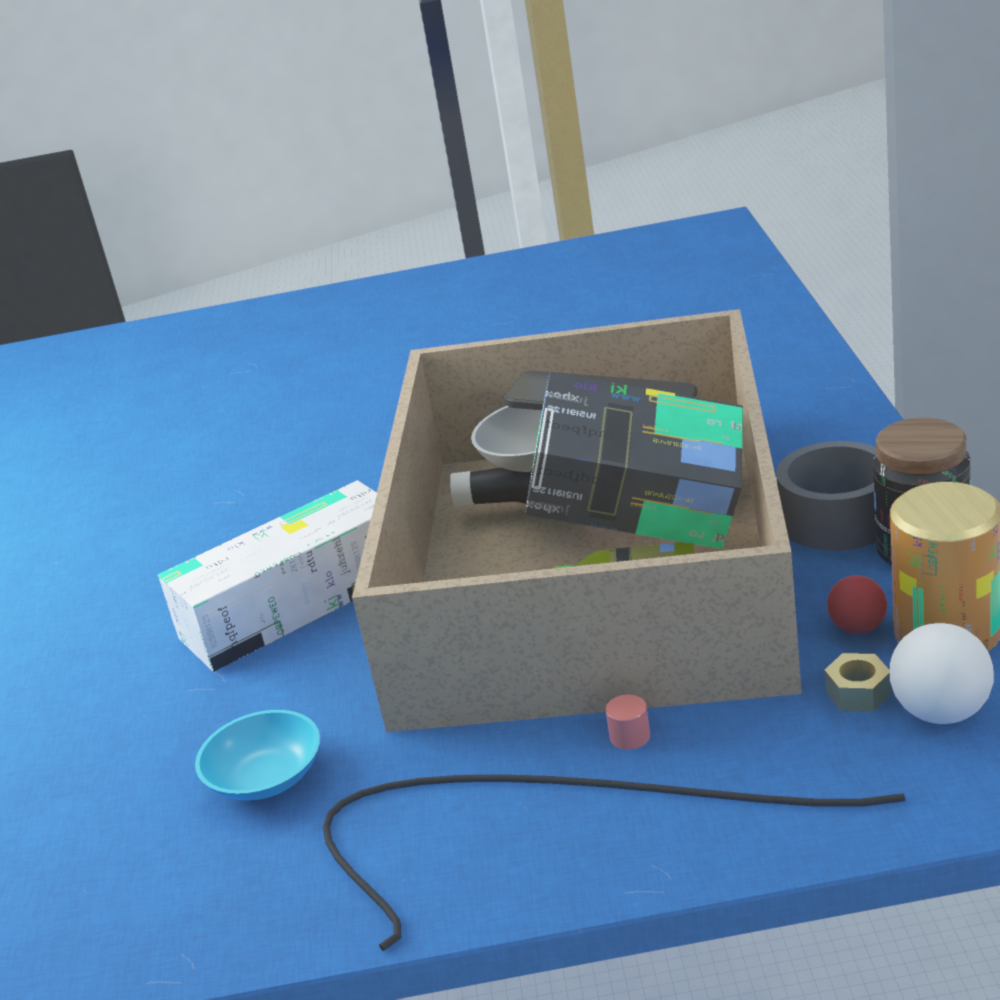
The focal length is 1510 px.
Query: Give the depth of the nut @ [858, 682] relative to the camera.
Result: 103.4 centimeters.
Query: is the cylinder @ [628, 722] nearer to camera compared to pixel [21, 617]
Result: Yes.
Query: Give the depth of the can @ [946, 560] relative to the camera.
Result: 102.0 centimeters.
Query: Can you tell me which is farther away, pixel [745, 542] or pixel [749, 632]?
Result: Pixel [745, 542].
